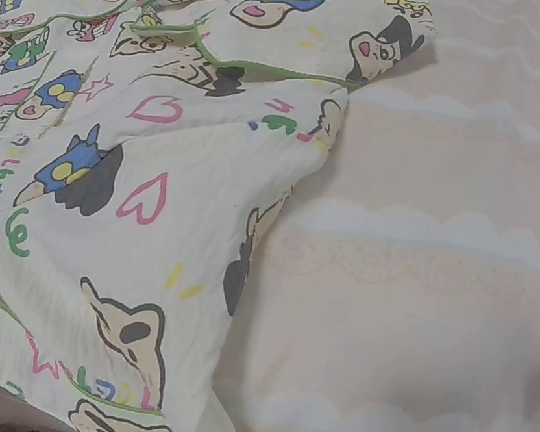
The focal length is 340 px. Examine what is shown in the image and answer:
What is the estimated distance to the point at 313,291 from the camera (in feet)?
0.410

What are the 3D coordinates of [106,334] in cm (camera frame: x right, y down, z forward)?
(-5.3, 3.8, 9.7)

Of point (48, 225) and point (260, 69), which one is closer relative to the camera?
point (48, 225)

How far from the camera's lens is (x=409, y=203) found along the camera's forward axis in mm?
146

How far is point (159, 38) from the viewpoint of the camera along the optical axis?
20.2cm

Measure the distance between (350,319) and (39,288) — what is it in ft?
0.393

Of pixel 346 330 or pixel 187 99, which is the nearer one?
pixel 346 330

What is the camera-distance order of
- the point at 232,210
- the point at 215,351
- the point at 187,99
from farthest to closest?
the point at 187,99 > the point at 232,210 > the point at 215,351

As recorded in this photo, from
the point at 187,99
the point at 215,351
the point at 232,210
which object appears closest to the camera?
the point at 215,351

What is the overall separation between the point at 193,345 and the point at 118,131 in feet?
0.314

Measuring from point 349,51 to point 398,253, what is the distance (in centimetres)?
10.0

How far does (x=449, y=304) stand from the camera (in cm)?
12.6

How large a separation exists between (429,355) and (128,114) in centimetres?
15.0

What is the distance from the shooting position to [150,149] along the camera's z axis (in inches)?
5.14

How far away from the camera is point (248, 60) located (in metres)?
0.155

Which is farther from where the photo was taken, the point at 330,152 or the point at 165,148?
the point at 330,152

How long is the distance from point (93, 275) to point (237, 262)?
2.02 inches

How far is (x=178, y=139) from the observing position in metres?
0.132

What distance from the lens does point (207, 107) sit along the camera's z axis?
5.51 inches

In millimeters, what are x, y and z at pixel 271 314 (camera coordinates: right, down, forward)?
(2, 35, 120)

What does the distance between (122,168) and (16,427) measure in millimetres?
571

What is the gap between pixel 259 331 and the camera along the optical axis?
0.117 m

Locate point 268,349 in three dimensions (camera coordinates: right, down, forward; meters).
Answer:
(0.001, 0.046, 0.115)
